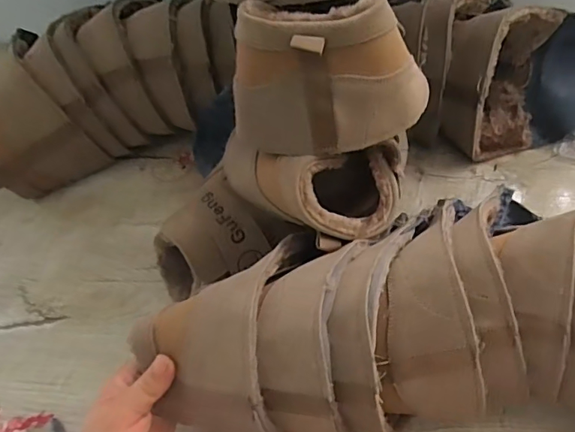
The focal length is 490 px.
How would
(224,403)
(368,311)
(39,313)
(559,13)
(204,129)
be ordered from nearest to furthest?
(368,311)
(224,403)
(559,13)
(39,313)
(204,129)

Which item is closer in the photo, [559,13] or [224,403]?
[224,403]

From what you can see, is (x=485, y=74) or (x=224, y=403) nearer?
(x=224, y=403)

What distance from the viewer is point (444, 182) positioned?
57.7cm

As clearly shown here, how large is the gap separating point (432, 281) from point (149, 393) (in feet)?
0.731

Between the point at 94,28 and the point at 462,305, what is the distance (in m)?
0.522

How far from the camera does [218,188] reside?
481 mm

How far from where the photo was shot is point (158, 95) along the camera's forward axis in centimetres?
61.6

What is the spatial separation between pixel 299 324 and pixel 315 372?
0.035 meters

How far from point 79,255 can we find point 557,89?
0.605 metres

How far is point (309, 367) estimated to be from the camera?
338mm

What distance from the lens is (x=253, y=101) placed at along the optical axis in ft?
1.272

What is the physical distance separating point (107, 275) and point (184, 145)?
188 millimetres

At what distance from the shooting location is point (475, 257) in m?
0.338

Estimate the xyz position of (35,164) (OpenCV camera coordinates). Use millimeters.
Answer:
(-279, -59, 629)

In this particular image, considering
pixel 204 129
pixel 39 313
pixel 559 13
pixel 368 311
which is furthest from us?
pixel 204 129

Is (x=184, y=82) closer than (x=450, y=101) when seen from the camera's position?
No

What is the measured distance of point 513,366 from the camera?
1.095 feet

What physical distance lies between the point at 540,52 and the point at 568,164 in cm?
14.3

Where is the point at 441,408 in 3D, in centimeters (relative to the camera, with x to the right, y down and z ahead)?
(11.7, 14.5, 34.9)

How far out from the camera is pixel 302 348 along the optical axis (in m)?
0.338

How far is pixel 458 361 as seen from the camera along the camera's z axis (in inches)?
13.09

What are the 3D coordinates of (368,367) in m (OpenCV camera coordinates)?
(0.058, 0.105, 0.329)
